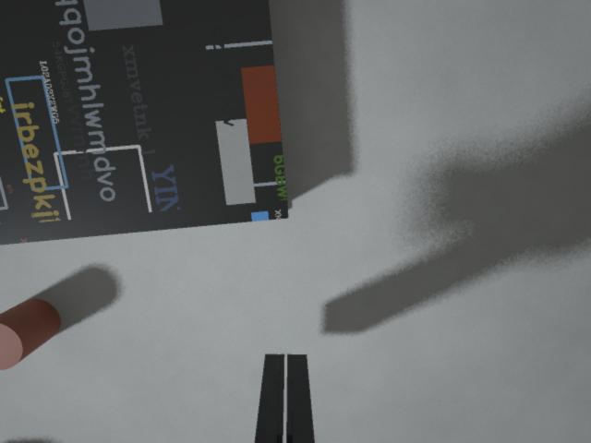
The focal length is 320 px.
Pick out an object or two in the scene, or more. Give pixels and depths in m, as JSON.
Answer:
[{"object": "cap", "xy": [26, 329], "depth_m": 0.096}]

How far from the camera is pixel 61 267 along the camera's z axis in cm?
10.6

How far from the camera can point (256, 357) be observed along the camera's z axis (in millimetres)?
115

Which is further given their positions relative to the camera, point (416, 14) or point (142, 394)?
point (142, 394)

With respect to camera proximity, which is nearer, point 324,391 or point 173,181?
point 173,181

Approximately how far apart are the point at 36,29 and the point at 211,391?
0.398ft

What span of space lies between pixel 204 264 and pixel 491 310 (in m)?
0.103

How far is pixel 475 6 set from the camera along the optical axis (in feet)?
0.314

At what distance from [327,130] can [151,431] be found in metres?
0.127

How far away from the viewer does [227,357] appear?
0.375ft

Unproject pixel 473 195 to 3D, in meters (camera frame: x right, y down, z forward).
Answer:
(0.060, -0.009, 0.106)

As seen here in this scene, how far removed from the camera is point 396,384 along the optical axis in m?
0.118

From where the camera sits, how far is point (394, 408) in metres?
0.120

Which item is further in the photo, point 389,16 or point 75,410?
point 75,410

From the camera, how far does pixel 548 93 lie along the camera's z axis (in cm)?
10.1

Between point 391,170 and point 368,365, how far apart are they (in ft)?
0.234

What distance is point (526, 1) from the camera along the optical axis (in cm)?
9.6

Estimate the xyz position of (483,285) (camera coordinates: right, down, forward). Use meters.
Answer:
(0.067, 0.023, 0.112)
